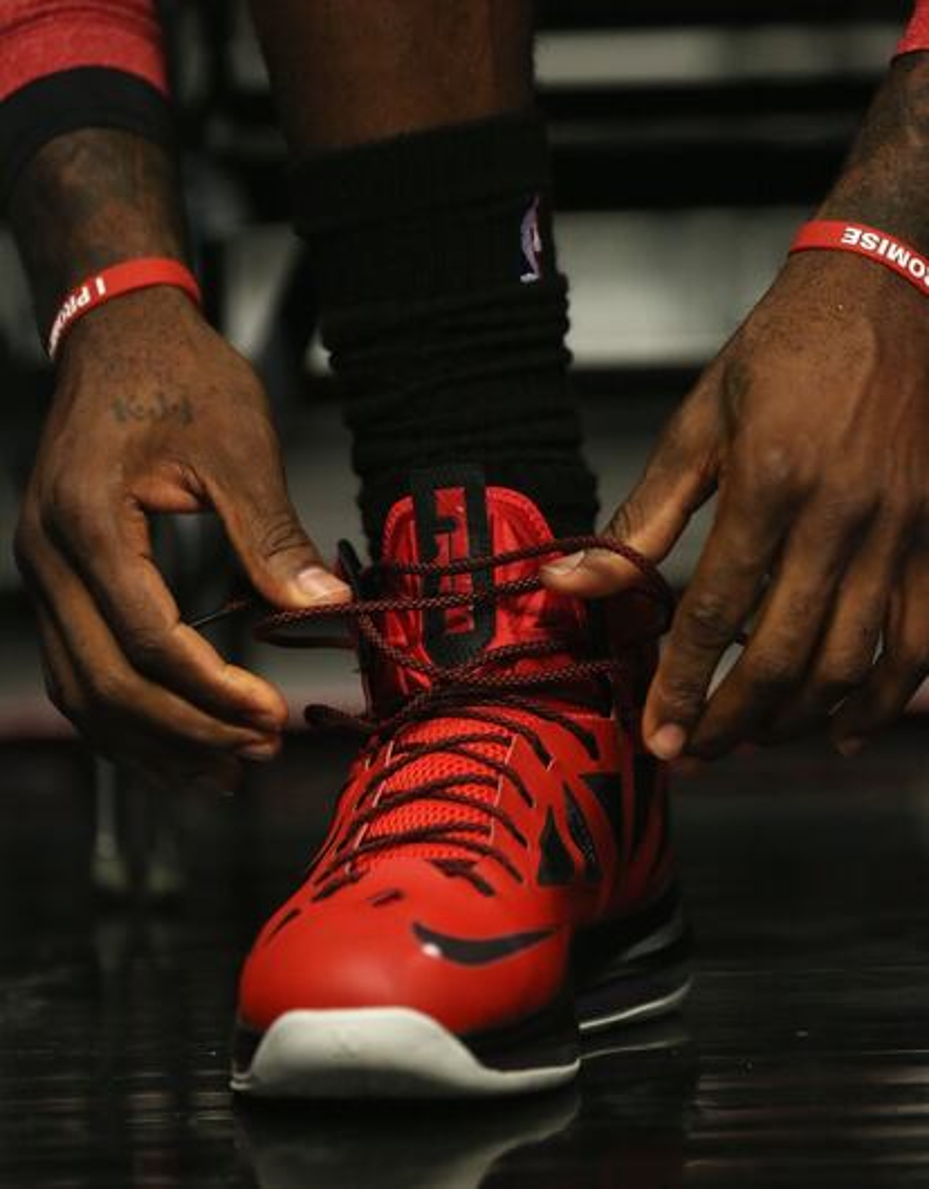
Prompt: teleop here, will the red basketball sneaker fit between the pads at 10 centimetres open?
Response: No.

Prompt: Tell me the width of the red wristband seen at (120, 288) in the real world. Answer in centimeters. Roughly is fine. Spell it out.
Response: One centimetre.

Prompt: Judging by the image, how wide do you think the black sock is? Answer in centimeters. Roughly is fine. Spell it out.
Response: Ten centimetres.

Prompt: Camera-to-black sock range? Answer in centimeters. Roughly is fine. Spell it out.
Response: One hundred thirty-nine centimetres.

